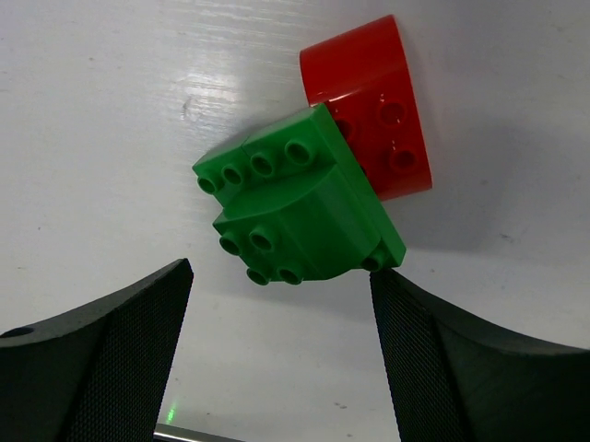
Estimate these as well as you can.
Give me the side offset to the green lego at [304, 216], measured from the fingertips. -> Right 0.01 m
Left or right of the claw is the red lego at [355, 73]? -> Right
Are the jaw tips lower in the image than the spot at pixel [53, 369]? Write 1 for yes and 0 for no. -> 0
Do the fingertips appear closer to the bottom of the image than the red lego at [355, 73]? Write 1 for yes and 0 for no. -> 1
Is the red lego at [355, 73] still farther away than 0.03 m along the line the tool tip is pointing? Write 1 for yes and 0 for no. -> 0
